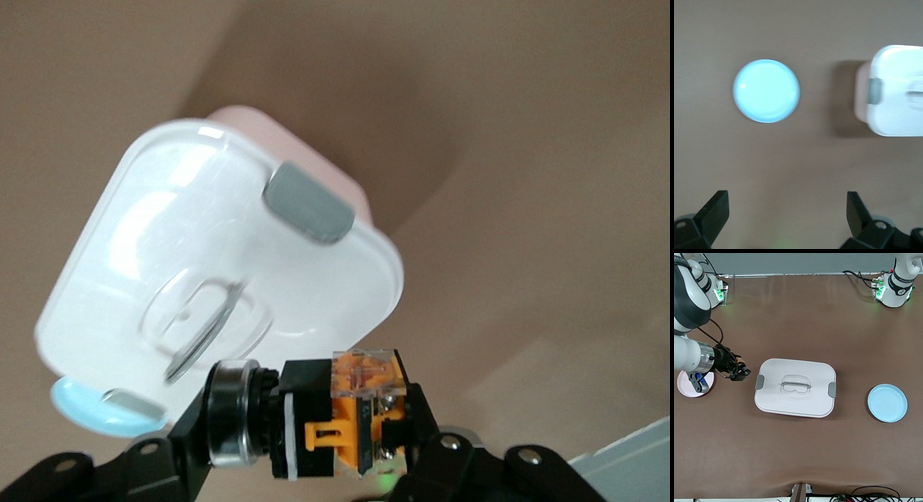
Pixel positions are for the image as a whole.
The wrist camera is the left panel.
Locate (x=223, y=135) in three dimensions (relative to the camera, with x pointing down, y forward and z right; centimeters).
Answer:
(-7.6, 26.1, -7.3)

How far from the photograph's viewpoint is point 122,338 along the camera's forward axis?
373mm

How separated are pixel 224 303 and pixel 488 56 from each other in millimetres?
321

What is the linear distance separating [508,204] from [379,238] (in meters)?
0.220

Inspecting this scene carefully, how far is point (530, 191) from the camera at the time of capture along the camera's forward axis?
0.442 metres

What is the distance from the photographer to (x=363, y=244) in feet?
0.982

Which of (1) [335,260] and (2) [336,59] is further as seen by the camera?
(2) [336,59]

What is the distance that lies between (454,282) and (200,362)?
32.0 cm

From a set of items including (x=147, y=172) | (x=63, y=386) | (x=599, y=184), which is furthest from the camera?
(x=63, y=386)

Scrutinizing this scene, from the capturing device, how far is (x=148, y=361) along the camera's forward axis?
0.391 metres

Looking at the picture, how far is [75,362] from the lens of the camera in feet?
1.300

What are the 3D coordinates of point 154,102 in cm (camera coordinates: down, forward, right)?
(-14.8, 39.8, -18.1)

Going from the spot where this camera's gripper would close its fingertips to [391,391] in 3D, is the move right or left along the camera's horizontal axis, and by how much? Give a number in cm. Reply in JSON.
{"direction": "right", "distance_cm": 2.7}

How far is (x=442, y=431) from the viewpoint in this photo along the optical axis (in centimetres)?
11.8

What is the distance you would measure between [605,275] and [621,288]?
0.116 feet

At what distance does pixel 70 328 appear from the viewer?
368 mm

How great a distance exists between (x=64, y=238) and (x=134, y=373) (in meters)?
0.217

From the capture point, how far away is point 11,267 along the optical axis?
530mm

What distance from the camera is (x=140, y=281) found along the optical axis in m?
0.331

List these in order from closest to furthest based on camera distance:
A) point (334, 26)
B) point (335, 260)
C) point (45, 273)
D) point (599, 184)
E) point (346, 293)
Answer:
point (335, 260)
point (346, 293)
point (334, 26)
point (599, 184)
point (45, 273)

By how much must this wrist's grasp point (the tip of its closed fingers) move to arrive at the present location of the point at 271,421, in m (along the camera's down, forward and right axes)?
(-0.009, -0.042, -0.009)

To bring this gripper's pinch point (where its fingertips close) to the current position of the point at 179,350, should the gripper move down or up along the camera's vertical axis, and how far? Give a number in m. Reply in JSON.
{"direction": "down", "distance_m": 0.033}

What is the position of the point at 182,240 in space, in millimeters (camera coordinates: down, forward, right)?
(-9, 305, -116)

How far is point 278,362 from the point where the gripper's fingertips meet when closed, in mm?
234

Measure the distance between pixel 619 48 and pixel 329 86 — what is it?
10.25 inches

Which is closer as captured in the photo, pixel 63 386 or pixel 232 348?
pixel 232 348

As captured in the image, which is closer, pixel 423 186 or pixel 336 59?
pixel 336 59
